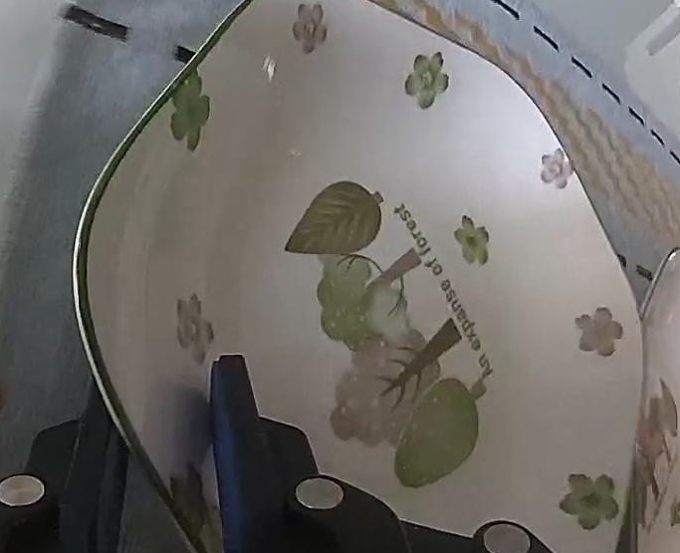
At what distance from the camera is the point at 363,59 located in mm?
170

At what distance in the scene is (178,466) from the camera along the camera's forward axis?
100 mm

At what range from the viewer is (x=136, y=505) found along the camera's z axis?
4.94 inches

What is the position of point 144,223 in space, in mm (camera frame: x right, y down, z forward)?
(-37, -10, 111)

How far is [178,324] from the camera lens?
4.64 inches

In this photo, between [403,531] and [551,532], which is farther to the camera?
[551,532]

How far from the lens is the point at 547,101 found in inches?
11.97

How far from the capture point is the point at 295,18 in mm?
148

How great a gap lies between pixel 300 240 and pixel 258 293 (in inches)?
0.79

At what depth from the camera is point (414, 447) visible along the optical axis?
171 millimetres

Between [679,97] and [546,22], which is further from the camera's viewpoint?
[679,97]

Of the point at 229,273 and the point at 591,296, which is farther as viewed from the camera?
the point at 591,296

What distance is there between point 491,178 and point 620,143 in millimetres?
206

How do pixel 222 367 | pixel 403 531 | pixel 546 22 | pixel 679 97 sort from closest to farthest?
1. pixel 403 531
2. pixel 222 367
3. pixel 546 22
4. pixel 679 97

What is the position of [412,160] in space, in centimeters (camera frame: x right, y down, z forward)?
(2.4, -3.6, 19.2)

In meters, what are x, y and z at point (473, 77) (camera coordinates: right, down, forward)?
(0.048, -0.065, 0.199)

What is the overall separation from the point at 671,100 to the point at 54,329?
0.565m

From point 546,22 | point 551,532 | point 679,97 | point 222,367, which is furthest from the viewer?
point 679,97

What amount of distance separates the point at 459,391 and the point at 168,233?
109 mm

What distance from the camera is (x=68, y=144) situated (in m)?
0.135

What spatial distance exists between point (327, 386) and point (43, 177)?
87 mm

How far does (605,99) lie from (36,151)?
35.7 cm

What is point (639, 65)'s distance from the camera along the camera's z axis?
18.19 inches
